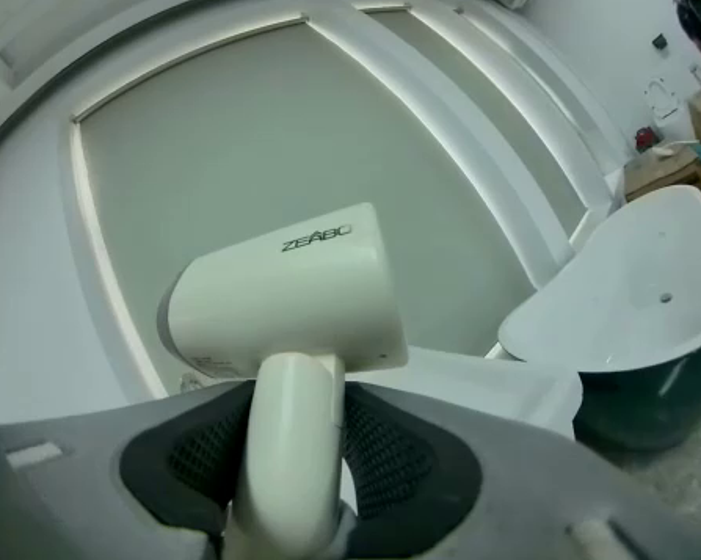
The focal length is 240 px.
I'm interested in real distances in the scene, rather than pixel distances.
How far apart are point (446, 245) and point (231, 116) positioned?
105.5 centimetres

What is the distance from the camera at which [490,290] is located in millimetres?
953

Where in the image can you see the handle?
(294,419)

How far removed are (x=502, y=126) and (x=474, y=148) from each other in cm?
52.1

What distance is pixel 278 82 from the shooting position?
2.895 feet

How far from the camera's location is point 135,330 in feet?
2.05

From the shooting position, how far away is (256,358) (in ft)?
0.28

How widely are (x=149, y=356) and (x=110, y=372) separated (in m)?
0.16

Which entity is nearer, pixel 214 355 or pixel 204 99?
pixel 214 355

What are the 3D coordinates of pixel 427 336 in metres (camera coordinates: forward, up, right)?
(0.862, -0.206, 0.284)

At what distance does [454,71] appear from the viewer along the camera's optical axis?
1133 millimetres

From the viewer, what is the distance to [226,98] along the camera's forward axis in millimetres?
816

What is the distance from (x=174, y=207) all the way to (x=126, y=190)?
10.80 inches

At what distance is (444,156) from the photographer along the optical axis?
39.45 inches

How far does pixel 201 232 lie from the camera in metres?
0.73

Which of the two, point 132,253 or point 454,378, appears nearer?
point 454,378

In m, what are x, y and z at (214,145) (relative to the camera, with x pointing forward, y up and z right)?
(0.777, 0.556, -0.539)

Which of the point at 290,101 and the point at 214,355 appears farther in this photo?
the point at 290,101
